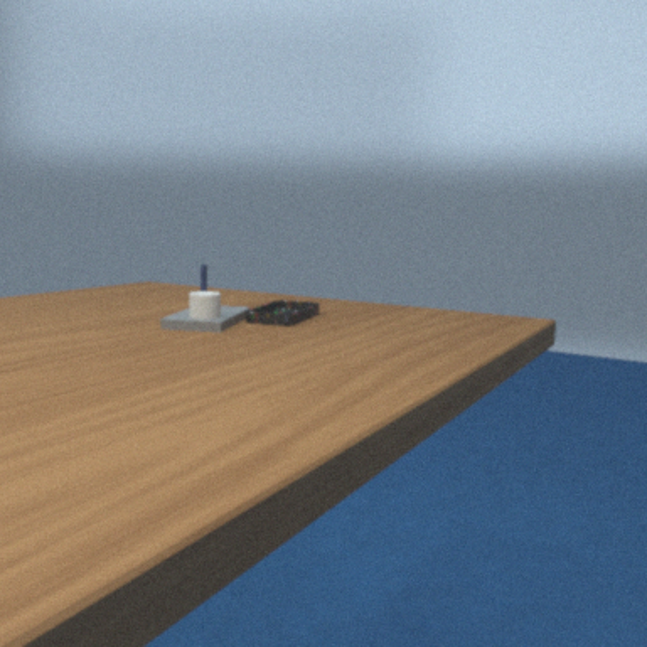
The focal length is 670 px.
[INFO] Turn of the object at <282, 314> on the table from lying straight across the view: 73 degrees
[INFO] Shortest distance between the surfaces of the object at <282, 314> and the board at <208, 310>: 0.005 m
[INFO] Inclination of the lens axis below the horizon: 9 degrees
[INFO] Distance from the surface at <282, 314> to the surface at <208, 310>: 0.075 m
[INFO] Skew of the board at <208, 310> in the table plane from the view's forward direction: 9 degrees
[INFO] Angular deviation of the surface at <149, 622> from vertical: 0 degrees
